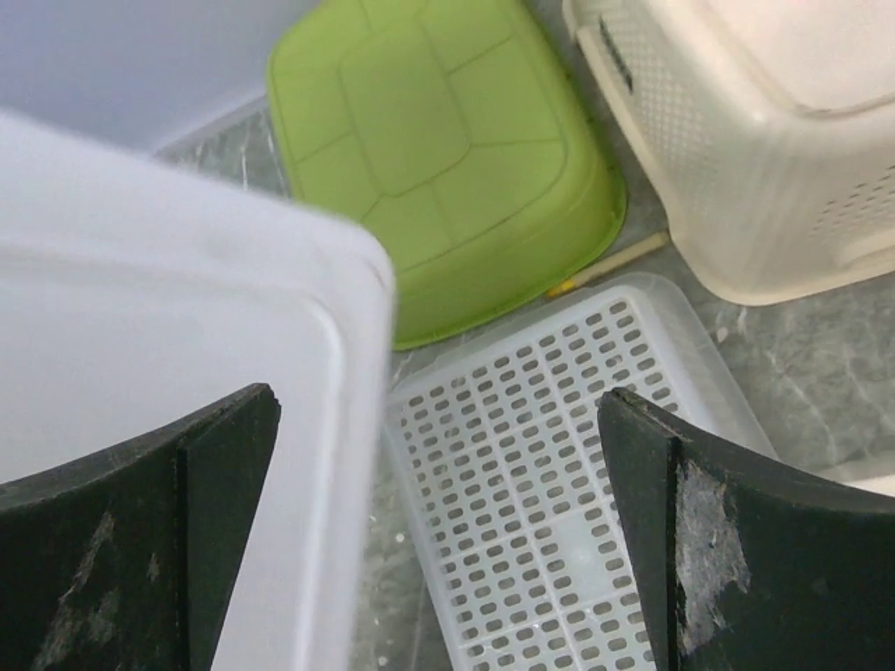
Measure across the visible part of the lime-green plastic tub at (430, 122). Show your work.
Actual size ≈ 21.8 cm
Edge pixels: (323, 206), (566, 75)
Apparent size = √((566 - 323)² + (206 - 75)²) = 276 px
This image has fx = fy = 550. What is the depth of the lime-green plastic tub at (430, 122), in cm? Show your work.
Distance = focal length × actual size / apparent size = 550 × 21.8 / 276 = 43.4 cm
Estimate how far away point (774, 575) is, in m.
0.07
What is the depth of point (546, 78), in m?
0.41
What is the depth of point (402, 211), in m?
0.43
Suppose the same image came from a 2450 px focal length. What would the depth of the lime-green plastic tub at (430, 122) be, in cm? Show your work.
Distance = focal length × actual size / apparent size = 2450 × 21.8 / 276 = 193.5 cm
